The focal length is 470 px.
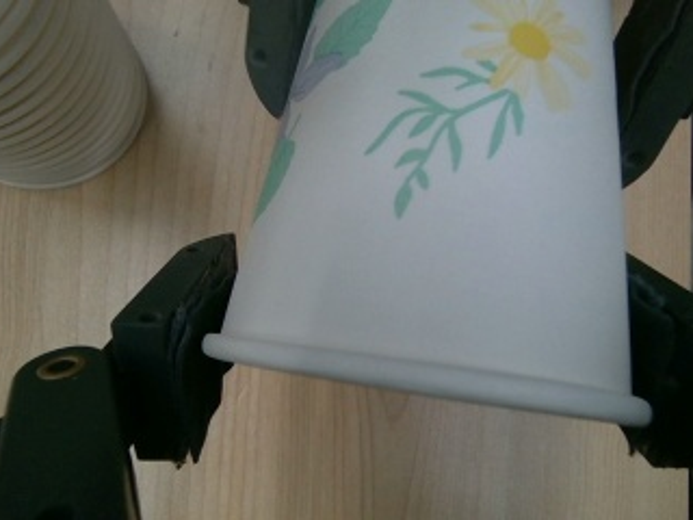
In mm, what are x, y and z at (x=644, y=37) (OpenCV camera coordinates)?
(48, -36, 75)

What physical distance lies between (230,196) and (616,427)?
0.587 ft

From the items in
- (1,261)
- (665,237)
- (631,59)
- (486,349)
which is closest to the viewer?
(486,349)

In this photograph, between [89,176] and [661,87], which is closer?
[661,87]

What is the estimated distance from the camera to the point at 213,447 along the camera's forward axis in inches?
6.60

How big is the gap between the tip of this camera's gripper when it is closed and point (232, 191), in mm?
88

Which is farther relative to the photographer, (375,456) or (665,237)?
(665,237)

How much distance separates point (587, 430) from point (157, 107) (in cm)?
21.0

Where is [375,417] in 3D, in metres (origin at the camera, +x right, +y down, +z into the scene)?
(0.011, 0.059, 0.176)

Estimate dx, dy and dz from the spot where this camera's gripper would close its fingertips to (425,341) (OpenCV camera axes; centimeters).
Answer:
(-0.1, 0.7, -5.9)

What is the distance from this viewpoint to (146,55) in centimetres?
17.7

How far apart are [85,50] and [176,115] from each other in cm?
5.1

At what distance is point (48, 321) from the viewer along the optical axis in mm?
164

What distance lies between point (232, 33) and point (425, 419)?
16.6cm

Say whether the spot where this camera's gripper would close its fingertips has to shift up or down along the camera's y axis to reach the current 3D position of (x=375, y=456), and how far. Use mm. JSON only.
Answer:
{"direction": "down", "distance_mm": 71}

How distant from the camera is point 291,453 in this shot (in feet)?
0.561

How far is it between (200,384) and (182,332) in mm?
11

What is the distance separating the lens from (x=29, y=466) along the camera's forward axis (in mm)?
50

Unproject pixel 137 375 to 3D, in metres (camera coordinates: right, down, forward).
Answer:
(-0.031, 0.017, 0.070)

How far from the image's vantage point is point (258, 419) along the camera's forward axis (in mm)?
171

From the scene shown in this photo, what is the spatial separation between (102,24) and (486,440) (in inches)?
7.49

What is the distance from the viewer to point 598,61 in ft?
0.229

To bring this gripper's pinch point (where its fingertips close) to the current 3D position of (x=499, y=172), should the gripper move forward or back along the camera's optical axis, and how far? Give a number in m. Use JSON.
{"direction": "back", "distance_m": 0.054}

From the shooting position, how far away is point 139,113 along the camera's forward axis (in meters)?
0.170

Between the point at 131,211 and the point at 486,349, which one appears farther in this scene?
the point at 131,211

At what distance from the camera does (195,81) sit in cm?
17.8

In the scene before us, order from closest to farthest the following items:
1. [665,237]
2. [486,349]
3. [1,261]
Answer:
[486,349] → [1,261] → [665,237]
